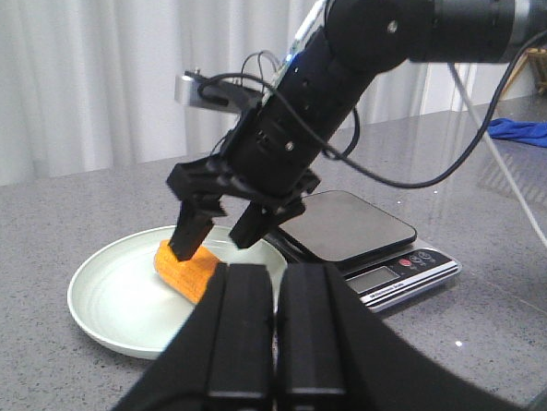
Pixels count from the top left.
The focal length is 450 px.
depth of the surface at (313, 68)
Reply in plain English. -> The camera is 30.8 cm from the surface at (313, 68).
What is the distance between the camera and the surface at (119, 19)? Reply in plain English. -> It's roughly 69.9 cm from the lens.
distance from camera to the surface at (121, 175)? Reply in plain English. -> The surface at (121, 175) sits about 72.9 cm away.
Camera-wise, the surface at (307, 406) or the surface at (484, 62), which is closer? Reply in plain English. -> The surface at (307, 406) is closest.
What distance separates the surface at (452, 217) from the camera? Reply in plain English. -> I'd estimate 62.0 cm.
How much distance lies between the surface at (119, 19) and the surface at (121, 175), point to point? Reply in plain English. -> About 24.2 cm.
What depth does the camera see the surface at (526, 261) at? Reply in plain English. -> The depth is 51.9 cm.
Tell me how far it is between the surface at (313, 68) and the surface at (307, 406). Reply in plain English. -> Roughly 26.5 cm in a straight line.
